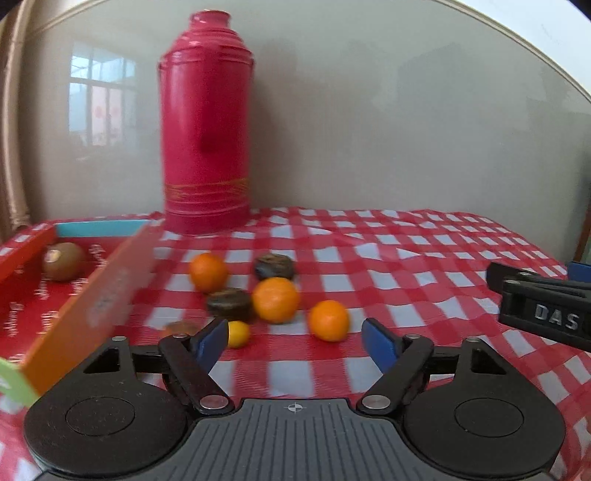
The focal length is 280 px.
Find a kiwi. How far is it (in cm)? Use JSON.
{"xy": [269, 264], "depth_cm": 28.3}
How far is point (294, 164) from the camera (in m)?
0.529
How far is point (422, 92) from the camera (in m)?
0.477
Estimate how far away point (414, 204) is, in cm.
58.4
